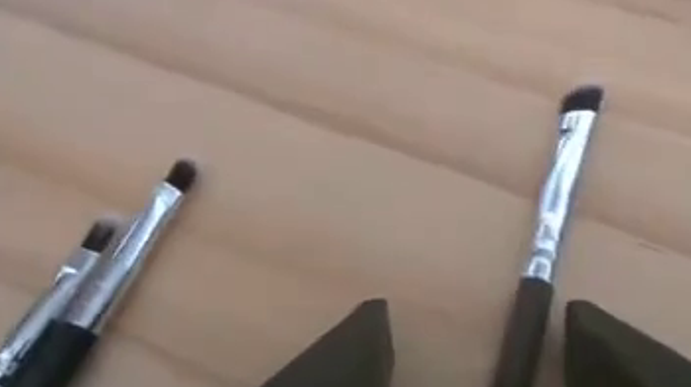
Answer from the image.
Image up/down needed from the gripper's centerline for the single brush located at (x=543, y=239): Up
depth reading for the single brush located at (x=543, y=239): 0.10m
